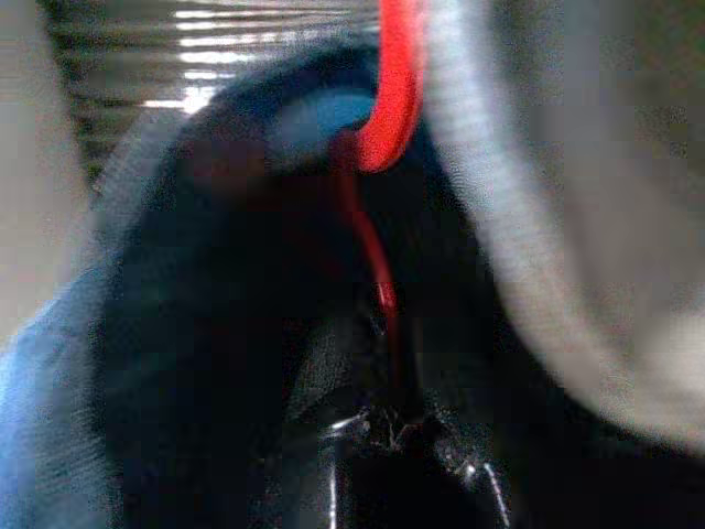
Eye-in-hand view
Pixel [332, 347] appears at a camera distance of 65mm.
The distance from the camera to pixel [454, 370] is 63mm.
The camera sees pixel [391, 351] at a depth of 65mm.
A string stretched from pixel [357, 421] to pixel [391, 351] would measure 13mm.
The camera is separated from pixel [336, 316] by 71mm.
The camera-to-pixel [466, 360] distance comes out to 65mm.
